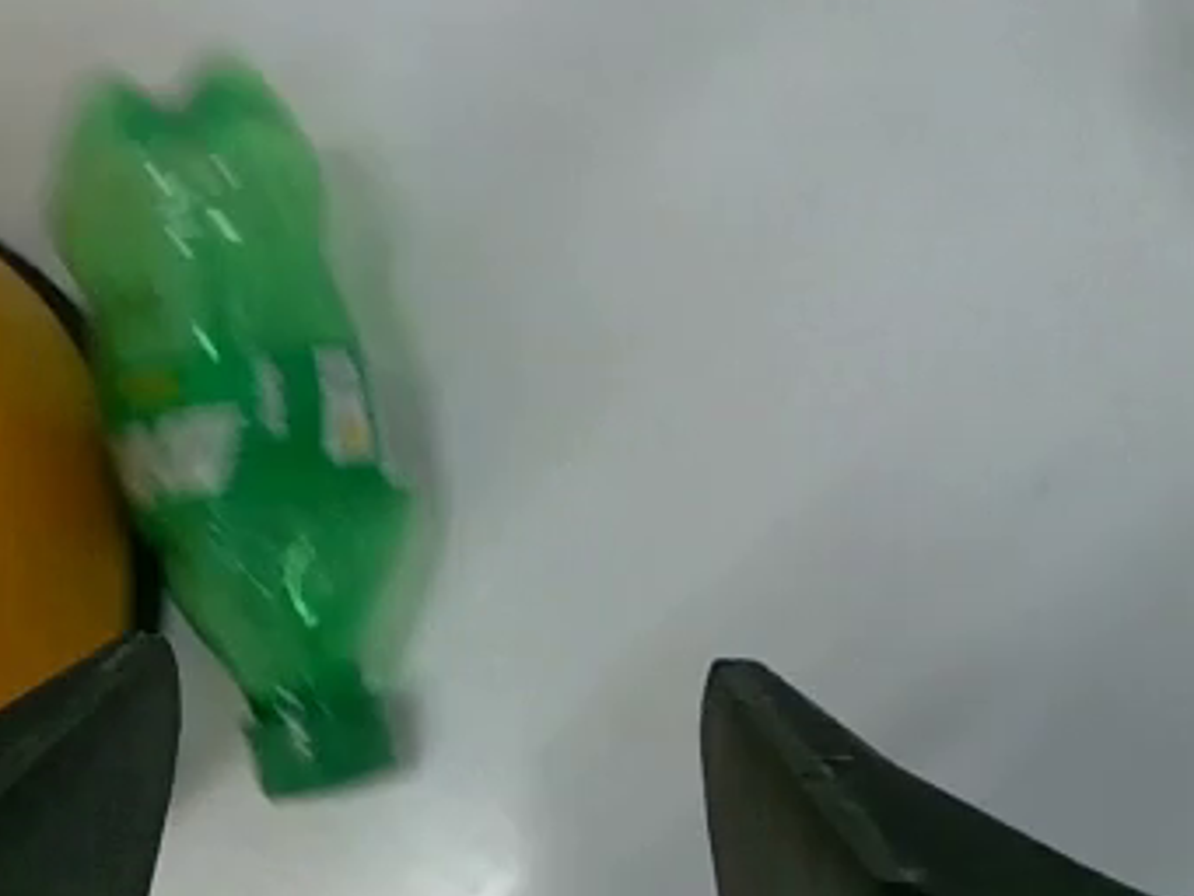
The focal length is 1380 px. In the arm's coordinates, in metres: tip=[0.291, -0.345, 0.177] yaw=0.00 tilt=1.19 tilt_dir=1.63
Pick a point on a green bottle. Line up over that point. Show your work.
Green bottle: pixel (187, 204)
Going straight down, the gripper lands at: (566, 822)
Error right in the image: about -0.074 m
Error up in the image: about 0.124 m
Image right, in the arm's axes = (cos(yaw), sin(yaw)) = (cos(0.00), sin(0.00)) = (1.000, 0.000)
Image up, in the arm's axes = (-sin(yaw), cos(yaw)) = (0.000, 1.000)
Move = error right * image right + error up * image up = -0.074 * (1.000, 0.000) + 0.124 * (0.000, 1.000) = (-0.074, 0.124) m
Target = tip + move = (0.291, -0.345) + (-0.074, 0.124) = (0.217, -0.221) m
Distance to move = sqrt((-0.074)^2 + 0.124^2) = 0.144 m
Lined up already (within 0.02 m)? 0.144 >= 0.02, so no
